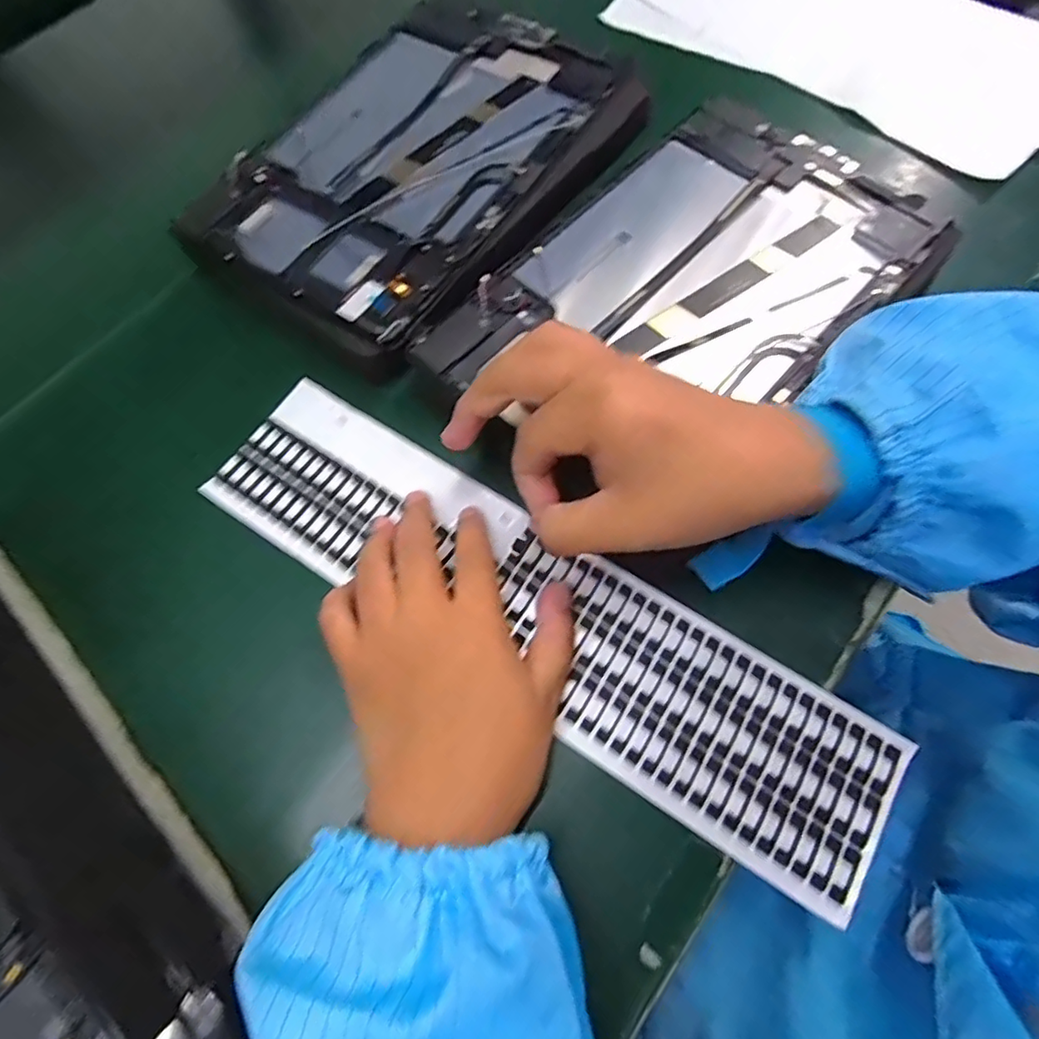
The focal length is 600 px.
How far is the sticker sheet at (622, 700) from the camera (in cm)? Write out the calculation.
Edges: (252, 429), (875, 845)
Actual size ≈ 32.2 cm
Apparent size = √((875 − 252)² + (845 − 429)²) = 749 px
Distance = focal length × actual size / apparent size = 600 × 32.2 / 749 = 25.8 cm
